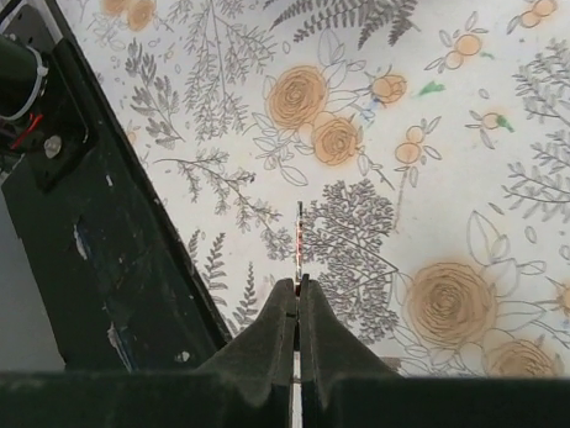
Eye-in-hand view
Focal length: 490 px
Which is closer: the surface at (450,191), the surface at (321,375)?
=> the surface at (321,375)
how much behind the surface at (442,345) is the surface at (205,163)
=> 9.9 centimetres
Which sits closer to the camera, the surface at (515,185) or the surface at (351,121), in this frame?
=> the surface at (515,185)
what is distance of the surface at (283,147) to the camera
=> 28.5 centimetres
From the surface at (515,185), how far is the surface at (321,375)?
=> 17.3 centimetres
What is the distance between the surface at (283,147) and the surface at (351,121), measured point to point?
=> 4.4 centimetres
